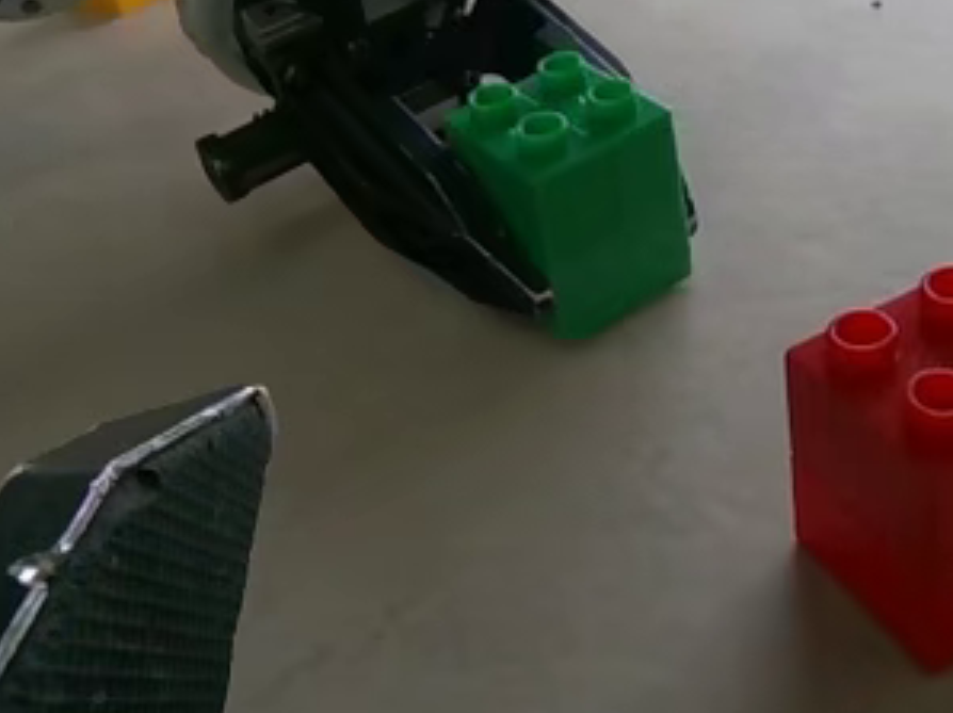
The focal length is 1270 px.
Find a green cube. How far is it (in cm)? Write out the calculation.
Location: (570, 151)
Edge pixels: (533, 79), (651, 295)
Span in pixels = sqrt((651 - 533)**2 + (295 - 79)**2) = 246 px
True span ~ 4.7 cm
Distance from the camera = focal length * true span / span in pixels = 1270 * 4.7 / 246 = 24.3 cm
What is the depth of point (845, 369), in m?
0.163
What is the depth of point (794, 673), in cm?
17.2
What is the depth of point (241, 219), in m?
0.299
